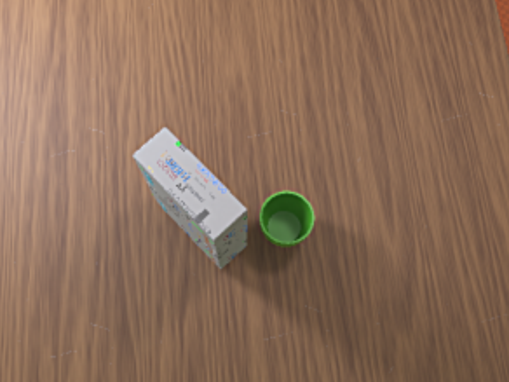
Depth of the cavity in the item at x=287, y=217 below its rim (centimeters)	5.0 centimetres
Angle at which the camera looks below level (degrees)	73°
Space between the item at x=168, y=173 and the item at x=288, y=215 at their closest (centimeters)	2.1 centimetres
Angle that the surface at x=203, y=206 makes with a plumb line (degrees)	90°
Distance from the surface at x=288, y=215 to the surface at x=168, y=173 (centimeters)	22.2 centimetres
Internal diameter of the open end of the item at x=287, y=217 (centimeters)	6.2 centimetres
